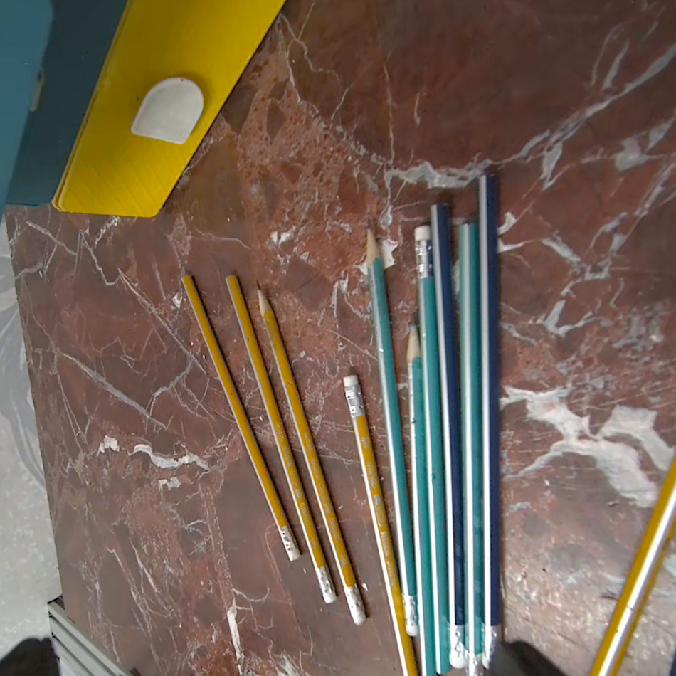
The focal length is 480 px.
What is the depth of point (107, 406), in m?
0.465
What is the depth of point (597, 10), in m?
0.154
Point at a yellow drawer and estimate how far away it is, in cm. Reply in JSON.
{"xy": [203, 6], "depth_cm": 22.0}
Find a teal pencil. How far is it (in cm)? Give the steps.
Pixel: (436, 472)
Opposite edges: (424, 225), (444, 672)
Apparent size = √((444 − 424)² + (672 − 225)²) = 447 px
Real size ≈ 18.9 cm
Distance from the camera = focal length × real size ÷ apparent size = 480 × 18.9 ÷ 447 = 20.3 cm
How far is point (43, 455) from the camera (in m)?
0.628
